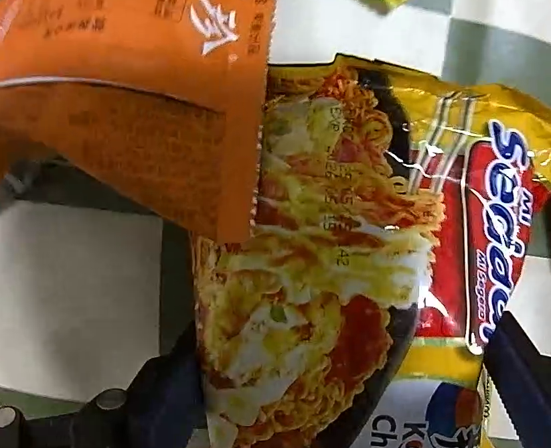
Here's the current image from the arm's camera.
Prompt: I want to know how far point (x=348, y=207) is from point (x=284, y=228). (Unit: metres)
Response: 0.014 m.

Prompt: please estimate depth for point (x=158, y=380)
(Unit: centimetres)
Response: 8.3 cm.

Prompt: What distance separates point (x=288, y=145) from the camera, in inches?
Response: 3.6 in.

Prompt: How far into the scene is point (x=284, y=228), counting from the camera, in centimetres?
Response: 8.8 cm.

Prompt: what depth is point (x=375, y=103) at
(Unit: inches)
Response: 3.6 in.

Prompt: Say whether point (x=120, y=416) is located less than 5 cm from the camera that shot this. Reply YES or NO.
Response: NO.

